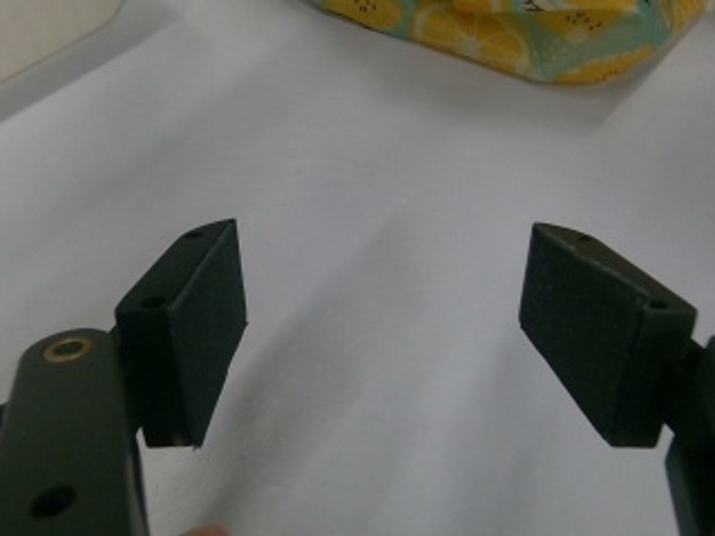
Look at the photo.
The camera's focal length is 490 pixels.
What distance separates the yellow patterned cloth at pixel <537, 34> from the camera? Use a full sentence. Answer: The yellow patterned cloth at pixel <537, 34> lies at roughly 8 inches from the camera.
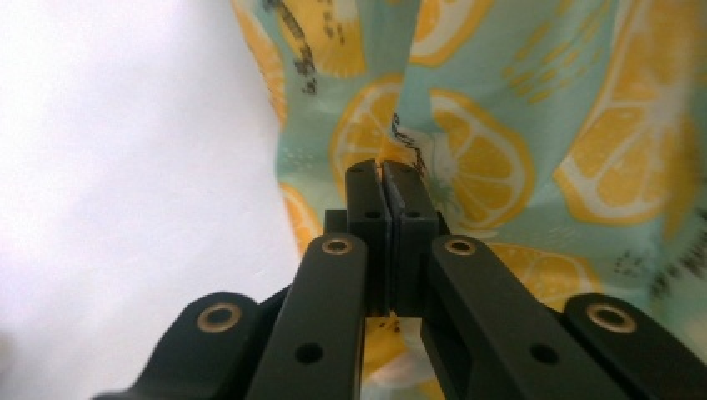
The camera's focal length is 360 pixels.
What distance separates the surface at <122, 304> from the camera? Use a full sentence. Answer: The surface at <122, 304> lies at roughly 5 inches from the camera.
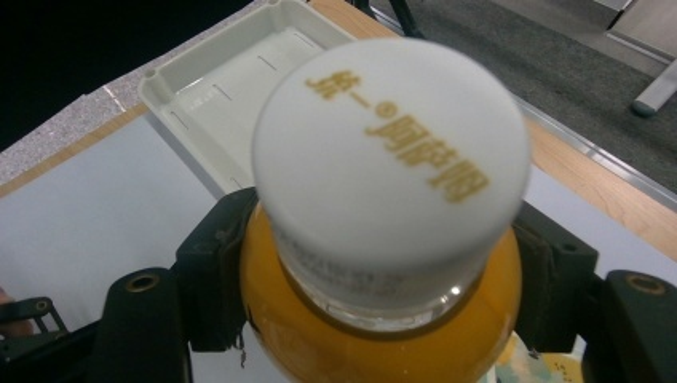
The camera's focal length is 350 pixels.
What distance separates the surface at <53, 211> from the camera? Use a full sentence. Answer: The surface at <53, 211> lies at roughly 13 inches from the camera.
